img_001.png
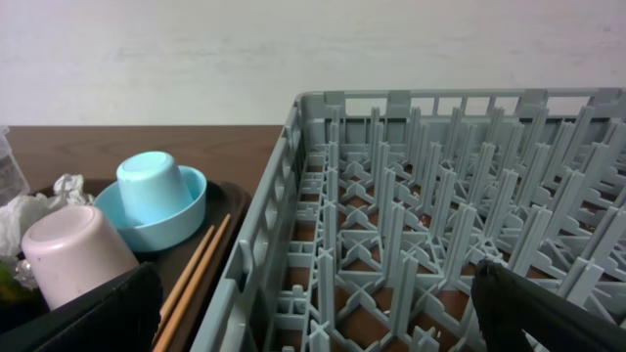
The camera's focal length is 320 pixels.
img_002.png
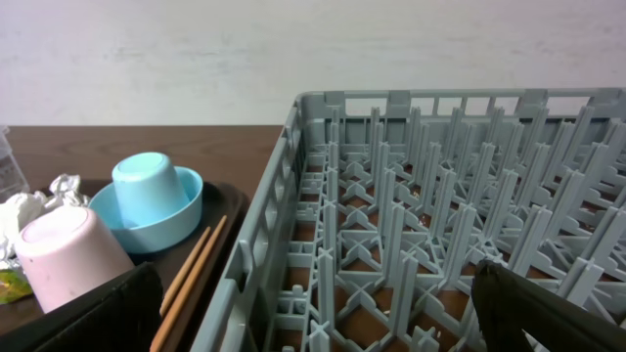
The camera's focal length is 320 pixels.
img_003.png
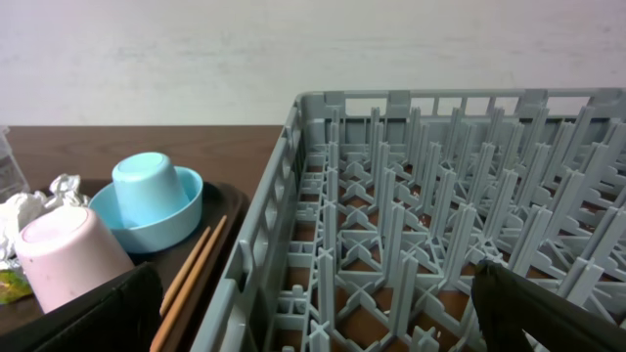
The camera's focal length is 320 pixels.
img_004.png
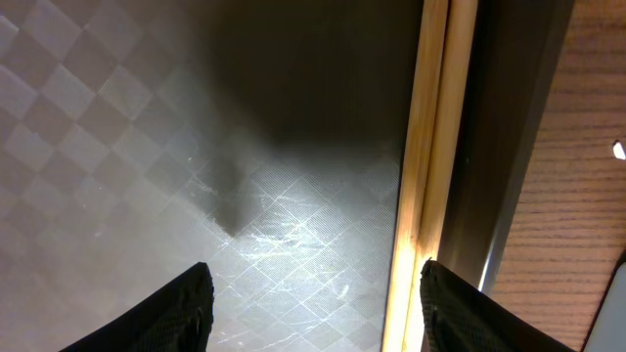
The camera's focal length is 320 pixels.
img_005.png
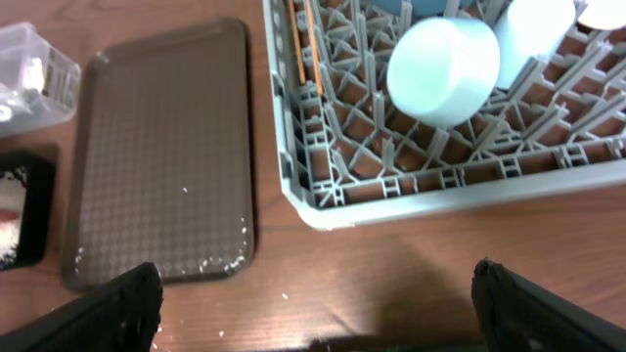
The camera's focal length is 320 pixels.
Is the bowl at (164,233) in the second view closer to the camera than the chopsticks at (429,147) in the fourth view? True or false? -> False.
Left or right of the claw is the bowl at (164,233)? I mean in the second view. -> Left.
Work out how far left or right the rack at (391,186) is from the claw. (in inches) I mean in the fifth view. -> Right 3.8 inches.
